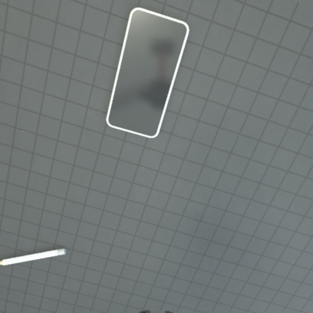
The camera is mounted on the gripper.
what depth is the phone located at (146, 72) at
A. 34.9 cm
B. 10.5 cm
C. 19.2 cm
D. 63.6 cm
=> A
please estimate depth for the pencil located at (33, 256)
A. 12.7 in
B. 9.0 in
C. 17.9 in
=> C
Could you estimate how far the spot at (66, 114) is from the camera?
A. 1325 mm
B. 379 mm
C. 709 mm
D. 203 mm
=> B
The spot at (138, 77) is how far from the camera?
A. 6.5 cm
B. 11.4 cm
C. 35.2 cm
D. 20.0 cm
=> C
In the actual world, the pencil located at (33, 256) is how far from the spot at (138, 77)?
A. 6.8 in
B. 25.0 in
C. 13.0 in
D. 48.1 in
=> C
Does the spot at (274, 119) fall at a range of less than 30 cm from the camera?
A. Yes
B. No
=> B
